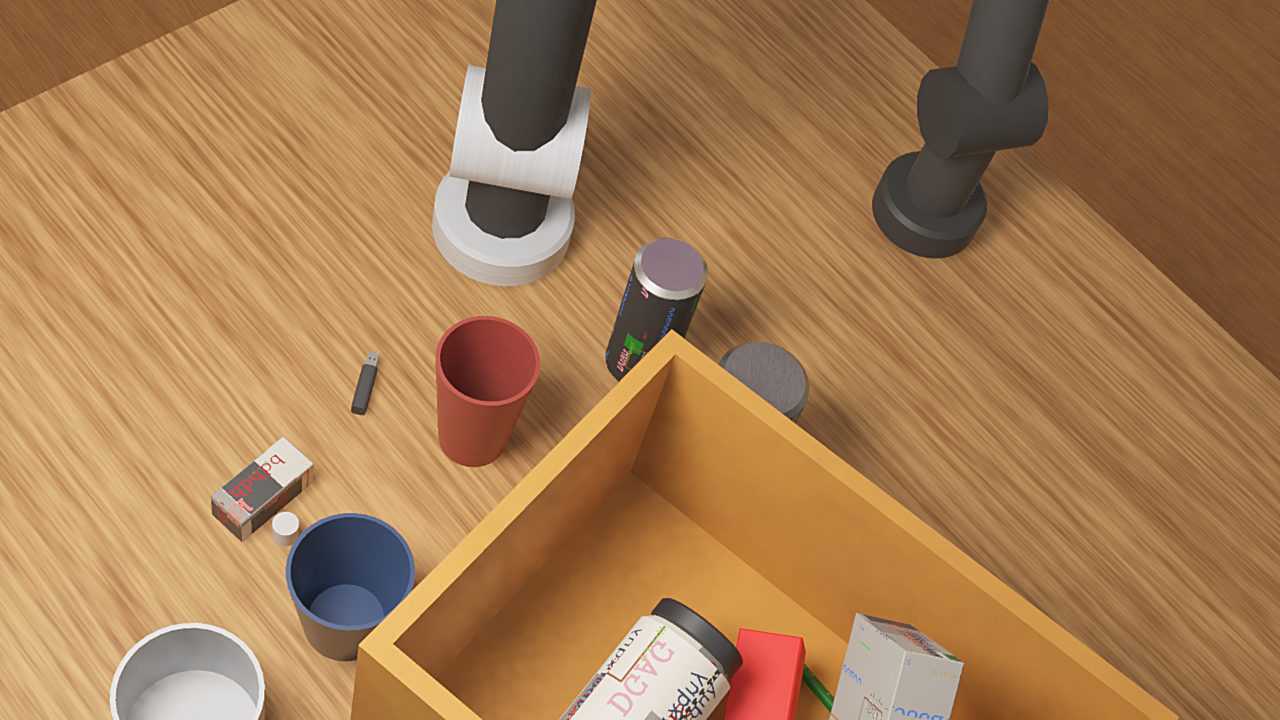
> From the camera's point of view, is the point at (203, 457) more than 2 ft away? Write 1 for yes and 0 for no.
1
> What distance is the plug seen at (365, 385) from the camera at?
Close to 4.1 ft.
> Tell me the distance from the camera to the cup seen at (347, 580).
Looks like 3.8 ft.
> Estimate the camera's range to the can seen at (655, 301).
3.9 ft or so.
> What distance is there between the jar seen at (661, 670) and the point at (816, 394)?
About 1.1 ft.
